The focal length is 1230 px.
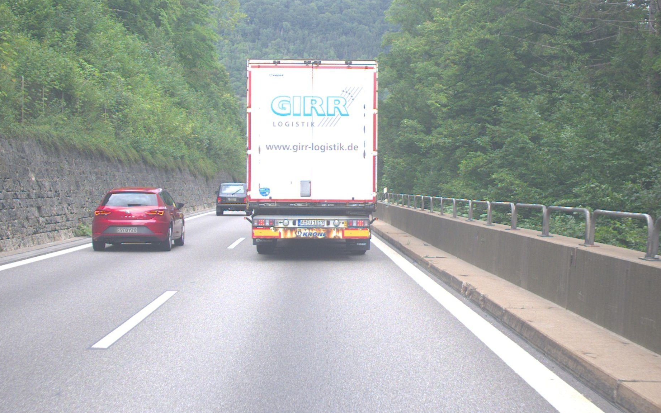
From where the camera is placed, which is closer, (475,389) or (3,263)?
(475,389)

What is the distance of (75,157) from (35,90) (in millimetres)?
4307

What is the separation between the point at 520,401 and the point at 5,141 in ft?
67.8

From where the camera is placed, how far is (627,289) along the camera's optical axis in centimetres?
1129

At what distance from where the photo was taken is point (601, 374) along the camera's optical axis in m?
9.22

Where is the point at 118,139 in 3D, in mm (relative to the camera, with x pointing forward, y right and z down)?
(42636, -7366, -2319)

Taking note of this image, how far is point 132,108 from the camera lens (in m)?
48.8

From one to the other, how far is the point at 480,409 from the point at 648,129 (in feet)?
87.6

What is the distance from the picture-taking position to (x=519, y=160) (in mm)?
49223

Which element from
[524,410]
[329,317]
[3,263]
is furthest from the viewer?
[3,263]

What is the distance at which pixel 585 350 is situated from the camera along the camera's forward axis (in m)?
10.2

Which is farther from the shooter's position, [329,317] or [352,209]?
[352,209]

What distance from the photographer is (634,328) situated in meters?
11.0

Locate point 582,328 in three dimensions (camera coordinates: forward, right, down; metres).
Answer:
(11.70, 2.40, 1.16)

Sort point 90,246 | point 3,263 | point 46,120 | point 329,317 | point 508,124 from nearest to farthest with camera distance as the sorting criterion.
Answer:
point 329,317, point 3,263, point 90,246, point 46,120, point 508,124

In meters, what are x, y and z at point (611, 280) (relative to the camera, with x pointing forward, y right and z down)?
(11.98, 2.74, 0.72)

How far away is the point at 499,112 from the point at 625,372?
4356 cm

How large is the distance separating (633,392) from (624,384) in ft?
1.42

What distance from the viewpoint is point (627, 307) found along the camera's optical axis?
36.7 feet

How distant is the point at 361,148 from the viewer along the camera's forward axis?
23.3 meters

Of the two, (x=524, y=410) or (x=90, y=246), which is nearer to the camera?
(x=524, y=410)

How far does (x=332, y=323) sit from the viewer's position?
521 inches

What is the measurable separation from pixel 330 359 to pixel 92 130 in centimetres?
2894
